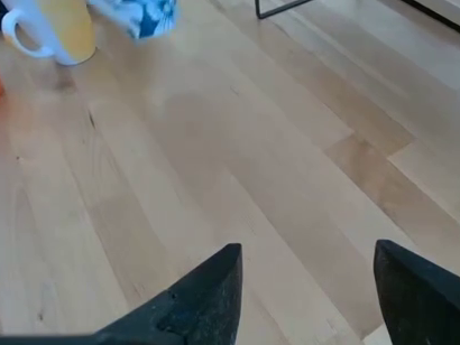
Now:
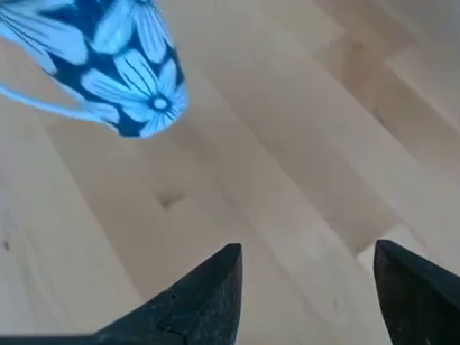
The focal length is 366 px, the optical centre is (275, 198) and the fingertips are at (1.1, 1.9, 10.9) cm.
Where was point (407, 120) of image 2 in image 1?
[409, 209]
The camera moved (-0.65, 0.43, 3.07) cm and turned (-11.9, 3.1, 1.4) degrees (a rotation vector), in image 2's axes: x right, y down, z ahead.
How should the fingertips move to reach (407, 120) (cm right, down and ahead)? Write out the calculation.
Same point in image 1: (409, 209)
Lens distortion: small
Corrected for the turn = (409, 209) rotated by (11.9, -3.1, -1.4) degrees = (388, 130)
Disparity in x = 388 - 407 = -19 px
Pixels from centre = 388 - 275 = 113 px
Depth = (focal length * move right - pixels from centre * move ahead) / disparity = (366 * (-0.65) - 113 * 3.07) / (-19) = (-237.9 - 346.91) / (-19) = -584.81 / (-19) = 30.8 cm
Right of the camera = (x - centre x) * depth / focal length = (407 - 275) * 30.8 / 366 = 11.1 cm
Down from the camera = (y - centre y) * depth / focal length = (120 - 198) * 30.8 / 366 = -6.6 cm
From the fingertips = (right, down, depth) - fingertips = (11.1, -6.6, 30.8) - (1.1, 1.9, 10.9) = (10.0, -8.5, 19.9) cm
Would the fingertips close on that exact spot? no
